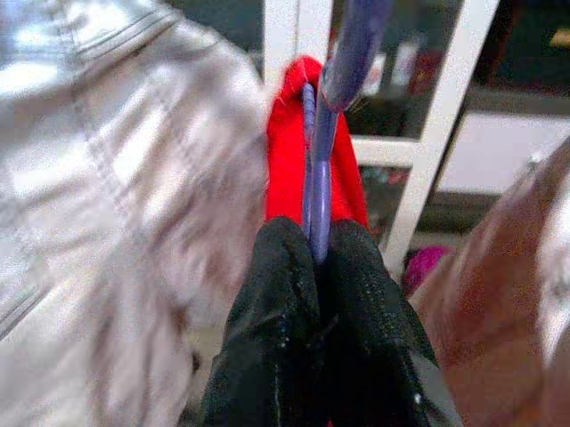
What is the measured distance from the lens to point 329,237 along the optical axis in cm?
8.3

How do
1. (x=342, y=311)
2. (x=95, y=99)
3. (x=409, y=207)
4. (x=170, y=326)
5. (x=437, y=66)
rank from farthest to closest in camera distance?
1. (x=409, y=207)
2. (x=437, y=66)
3. (x=170, y=326)
4. (x=95, y=99)
5. (x=342, y=311)

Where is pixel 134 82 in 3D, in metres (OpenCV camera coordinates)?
(-0.110, -0.092, 0.263)

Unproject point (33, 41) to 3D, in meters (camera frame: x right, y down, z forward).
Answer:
(-0.141, -0.094, 0.202)

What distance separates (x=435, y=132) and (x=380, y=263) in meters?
0.806

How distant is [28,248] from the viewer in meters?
0.247

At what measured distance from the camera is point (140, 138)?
283 millimetres

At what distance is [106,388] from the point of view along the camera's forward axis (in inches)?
11.01

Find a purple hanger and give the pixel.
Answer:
(317, 151)

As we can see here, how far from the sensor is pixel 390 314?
0.060 m

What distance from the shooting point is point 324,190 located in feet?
0.277

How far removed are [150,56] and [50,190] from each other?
120 mm

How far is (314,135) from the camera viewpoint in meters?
0.079

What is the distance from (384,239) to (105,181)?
2.787 feet

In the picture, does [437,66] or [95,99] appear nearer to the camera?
[95,99]

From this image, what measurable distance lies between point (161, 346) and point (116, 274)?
81 mm

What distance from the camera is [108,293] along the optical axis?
28.1 centimetres

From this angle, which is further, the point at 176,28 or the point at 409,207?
the point at 409,207
